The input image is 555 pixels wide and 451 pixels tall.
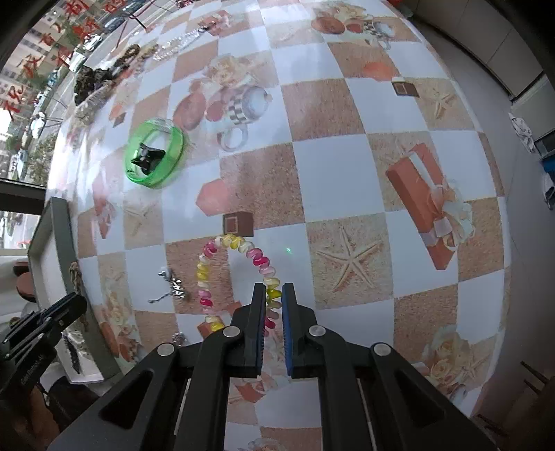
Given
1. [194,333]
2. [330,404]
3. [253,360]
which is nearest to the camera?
[330,404]

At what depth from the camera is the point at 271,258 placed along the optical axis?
6.30 inches

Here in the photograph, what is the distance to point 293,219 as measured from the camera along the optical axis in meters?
0.158

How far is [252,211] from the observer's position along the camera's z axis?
16.4 cm

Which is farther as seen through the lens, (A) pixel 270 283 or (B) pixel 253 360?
(A) pixel 270 283

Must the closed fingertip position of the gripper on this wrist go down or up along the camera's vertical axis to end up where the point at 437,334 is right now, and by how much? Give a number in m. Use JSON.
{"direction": "down", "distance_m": 0.047}

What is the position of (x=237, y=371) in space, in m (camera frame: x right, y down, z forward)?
(-0.012, 0.046, 0.061)

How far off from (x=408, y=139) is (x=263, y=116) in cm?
12.7

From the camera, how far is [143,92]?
7.98 inches

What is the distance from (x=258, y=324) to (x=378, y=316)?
0.109m

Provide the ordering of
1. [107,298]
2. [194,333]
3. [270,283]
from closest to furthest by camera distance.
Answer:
[270,283] < [194,333] < [107,298]

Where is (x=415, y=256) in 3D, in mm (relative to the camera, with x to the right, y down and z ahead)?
(110, 15, 136)

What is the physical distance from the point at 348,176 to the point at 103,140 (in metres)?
0.324

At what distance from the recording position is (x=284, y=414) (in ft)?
0.495

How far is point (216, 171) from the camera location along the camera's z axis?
0.172 metres

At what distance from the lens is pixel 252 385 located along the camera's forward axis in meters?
0.159

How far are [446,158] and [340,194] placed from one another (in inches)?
4.23

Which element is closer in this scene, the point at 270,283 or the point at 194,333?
the point at 270,283

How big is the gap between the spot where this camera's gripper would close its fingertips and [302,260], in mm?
39

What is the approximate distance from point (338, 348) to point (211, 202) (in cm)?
14.7

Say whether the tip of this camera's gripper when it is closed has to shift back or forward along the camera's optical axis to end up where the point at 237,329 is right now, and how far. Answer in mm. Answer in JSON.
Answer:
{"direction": "back", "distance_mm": 54}

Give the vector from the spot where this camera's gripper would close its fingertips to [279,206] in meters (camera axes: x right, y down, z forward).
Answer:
(0.004, -0.060, 0.031)

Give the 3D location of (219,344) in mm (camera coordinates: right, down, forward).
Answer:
(-18, 37, 66)

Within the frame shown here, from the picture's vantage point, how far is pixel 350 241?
0.149 meters

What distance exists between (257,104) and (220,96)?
44mm

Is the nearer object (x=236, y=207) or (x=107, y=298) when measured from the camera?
(x=236, y=207)

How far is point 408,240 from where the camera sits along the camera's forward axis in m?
0.138
